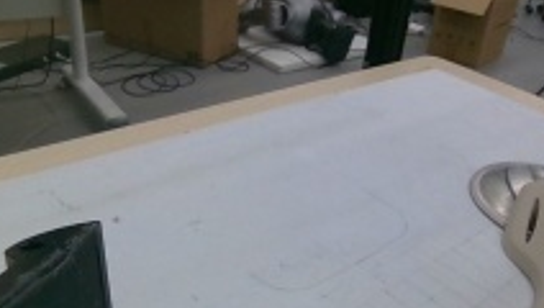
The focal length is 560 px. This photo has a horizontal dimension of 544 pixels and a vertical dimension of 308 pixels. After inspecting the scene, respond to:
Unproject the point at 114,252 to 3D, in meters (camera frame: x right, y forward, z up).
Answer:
(-0.106, 0.382, -0.067)

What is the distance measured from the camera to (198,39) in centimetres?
236.3

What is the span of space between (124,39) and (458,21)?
1.585 meters

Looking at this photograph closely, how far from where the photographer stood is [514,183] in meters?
0.495

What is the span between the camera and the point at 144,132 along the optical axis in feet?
1.765

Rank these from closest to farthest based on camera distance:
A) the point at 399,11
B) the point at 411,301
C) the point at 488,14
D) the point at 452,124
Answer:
1. the point at 411,301
2. the point at 452,124
3. the point at 399,11
4. the point at 488,14

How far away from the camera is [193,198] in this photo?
446 mm

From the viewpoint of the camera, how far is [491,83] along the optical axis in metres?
0.750

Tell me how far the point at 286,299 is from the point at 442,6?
2.685 metres

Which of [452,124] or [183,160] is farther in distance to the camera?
[452,124]

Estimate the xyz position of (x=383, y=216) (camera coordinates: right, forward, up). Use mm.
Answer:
(91, 442, -51)

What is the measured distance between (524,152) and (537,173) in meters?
0.059

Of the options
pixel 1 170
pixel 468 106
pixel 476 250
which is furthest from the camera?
pixel 468 106

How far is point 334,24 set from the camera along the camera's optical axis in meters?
2.550

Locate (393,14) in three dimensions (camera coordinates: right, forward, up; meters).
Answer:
(0.357, 1.641, 0.402)

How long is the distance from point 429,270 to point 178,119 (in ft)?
0.979

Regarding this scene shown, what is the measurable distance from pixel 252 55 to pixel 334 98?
1932 mm

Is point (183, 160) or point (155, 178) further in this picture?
point (183, 160)

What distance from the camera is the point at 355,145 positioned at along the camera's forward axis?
1.798 ft

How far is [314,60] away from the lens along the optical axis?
2.536 metres

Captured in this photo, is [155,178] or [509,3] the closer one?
[155,178]

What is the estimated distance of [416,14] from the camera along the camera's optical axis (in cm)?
340.6

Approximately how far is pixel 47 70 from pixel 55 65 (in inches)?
1.87
